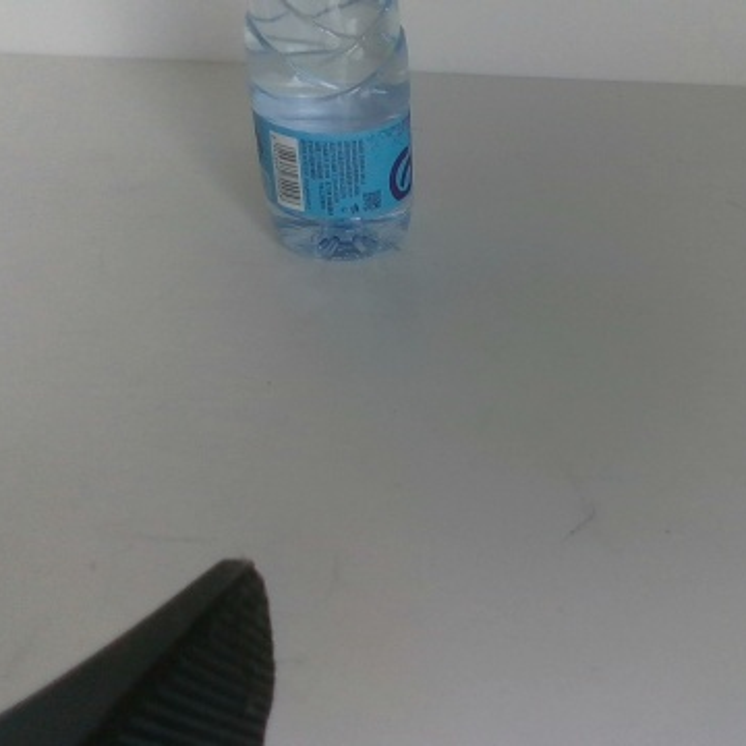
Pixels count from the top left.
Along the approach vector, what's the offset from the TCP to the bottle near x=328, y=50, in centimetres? 28.7 cm
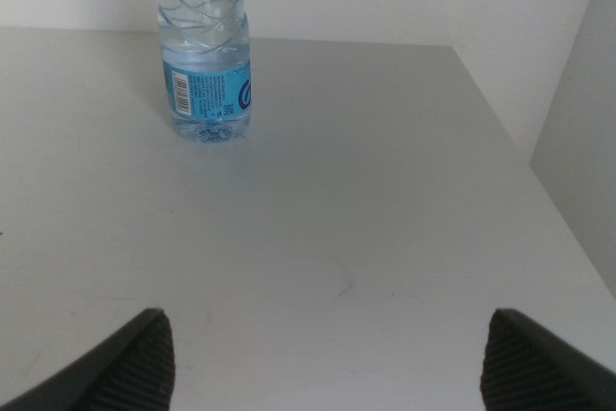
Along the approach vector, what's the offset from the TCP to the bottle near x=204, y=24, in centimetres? 28.6 cm
